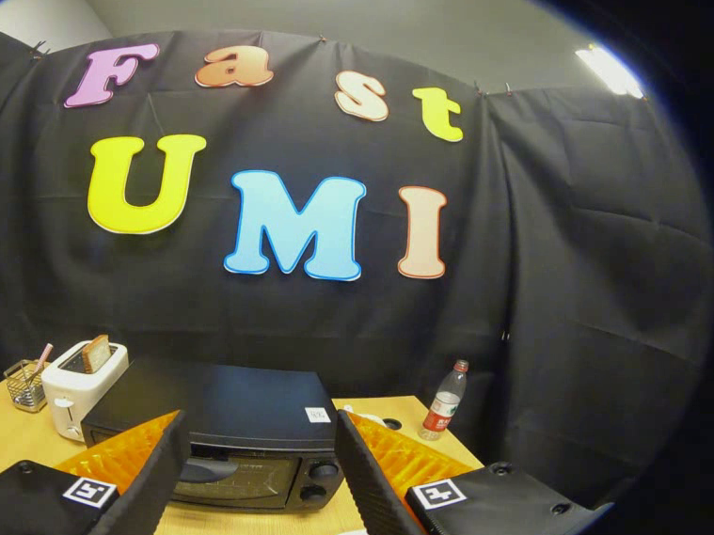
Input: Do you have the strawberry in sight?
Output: Nope.
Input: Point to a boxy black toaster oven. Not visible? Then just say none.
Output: (226,436)
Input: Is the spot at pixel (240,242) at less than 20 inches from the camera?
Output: Nope.
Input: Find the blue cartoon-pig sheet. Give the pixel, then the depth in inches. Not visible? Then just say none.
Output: none
